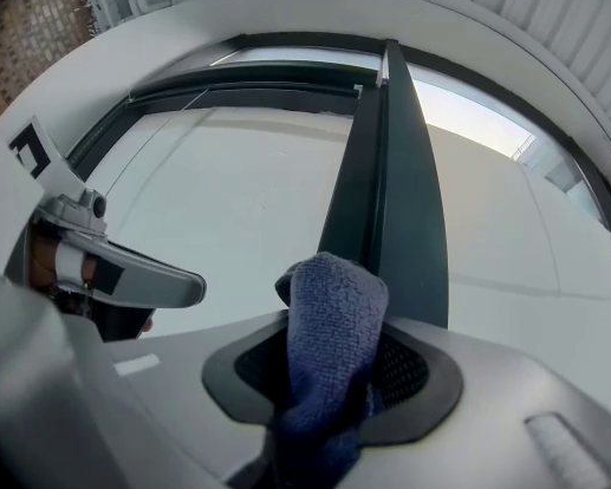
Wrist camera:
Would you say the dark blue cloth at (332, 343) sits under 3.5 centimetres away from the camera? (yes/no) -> No
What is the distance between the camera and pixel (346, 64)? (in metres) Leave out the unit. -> 0.247
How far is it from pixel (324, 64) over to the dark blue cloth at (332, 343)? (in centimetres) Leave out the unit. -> 44.2
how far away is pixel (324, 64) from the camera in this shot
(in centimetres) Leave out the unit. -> 25.5
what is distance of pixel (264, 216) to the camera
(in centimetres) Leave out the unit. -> 25.6
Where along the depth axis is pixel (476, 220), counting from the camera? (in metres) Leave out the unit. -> 0.222
